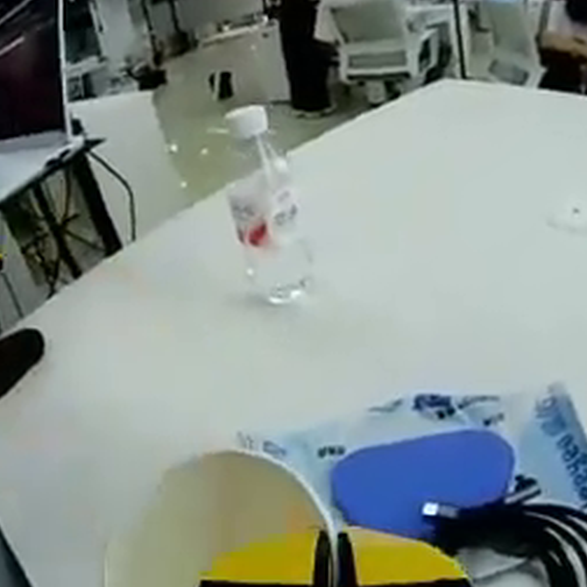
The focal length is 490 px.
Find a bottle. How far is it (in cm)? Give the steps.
Position in the image: (264, 206)
Opposite edges: (231, 214), (294, 197)
Span in the image = sqrt((294 - 231)^2 + (214 - 197)^2) = 65 px
Actual span: about 5.5 cm
Distance = focal length * actual span / span in the image = 490 * 5.5 / 65 = 41.5 cm
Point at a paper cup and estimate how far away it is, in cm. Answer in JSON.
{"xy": [217, 504], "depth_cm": 14.5}
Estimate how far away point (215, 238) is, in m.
0.584
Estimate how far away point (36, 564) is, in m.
0.263
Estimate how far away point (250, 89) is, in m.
4.461
